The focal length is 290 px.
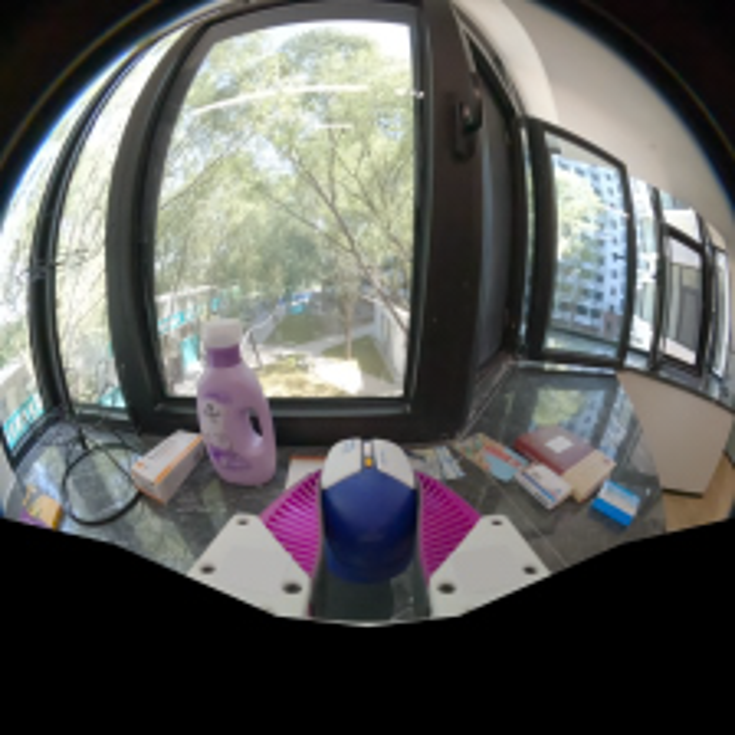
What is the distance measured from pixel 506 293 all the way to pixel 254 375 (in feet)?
3.302

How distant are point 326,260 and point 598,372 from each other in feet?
4.313

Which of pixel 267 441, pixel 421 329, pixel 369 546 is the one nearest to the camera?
pixel 369 546

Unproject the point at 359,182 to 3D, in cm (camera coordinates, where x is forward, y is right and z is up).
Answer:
(43.8, -1.5, 33.0)

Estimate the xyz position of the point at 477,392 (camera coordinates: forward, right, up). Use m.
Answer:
(0.780, 0.313, -0.073)

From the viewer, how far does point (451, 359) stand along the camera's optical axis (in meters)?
0.507

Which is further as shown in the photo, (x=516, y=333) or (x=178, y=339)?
(x=516, y=333)

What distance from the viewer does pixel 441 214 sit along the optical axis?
15.55 inches

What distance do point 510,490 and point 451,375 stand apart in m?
0.242

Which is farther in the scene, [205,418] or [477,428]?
[477,428]

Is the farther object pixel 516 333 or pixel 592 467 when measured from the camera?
pixel 516 333

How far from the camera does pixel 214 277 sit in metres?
0.470

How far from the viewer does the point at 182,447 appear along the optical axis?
0.428 m

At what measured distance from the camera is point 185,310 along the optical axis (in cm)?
48.2

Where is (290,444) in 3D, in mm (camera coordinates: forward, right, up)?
(543, -154, -155)

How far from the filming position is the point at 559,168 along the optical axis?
0.765 meters

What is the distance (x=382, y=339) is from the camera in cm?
55.3

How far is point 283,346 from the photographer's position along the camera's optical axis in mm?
535

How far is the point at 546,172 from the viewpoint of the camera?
780mm

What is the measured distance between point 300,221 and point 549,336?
3.606ft

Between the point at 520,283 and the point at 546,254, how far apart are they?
178 millimetres

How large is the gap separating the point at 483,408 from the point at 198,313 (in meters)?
0.720

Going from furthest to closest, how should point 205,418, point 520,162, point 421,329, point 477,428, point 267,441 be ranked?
point 520,162 > point 477,428 > point 421,329 > point 267,441 > point 205,418
